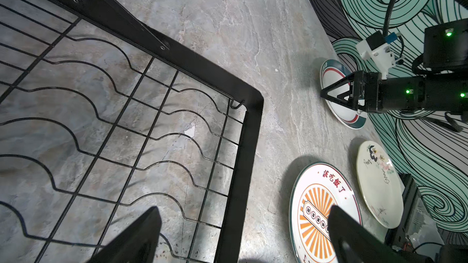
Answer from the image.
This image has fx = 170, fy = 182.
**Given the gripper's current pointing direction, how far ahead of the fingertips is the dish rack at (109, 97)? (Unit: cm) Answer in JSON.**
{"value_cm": 13.6}

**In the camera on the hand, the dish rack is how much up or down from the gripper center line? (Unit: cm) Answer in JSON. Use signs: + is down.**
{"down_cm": -0.8}

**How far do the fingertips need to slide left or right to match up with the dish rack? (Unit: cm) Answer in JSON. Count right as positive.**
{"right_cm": -16.5}

